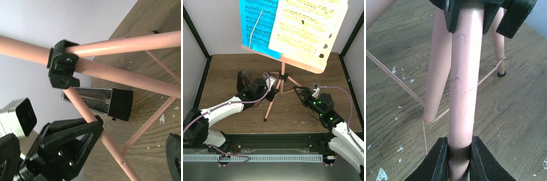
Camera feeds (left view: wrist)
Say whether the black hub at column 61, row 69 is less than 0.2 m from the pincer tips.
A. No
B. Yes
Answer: B
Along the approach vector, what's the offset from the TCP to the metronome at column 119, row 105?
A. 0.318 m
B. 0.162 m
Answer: A
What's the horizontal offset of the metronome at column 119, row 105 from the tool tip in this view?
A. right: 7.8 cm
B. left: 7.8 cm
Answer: A
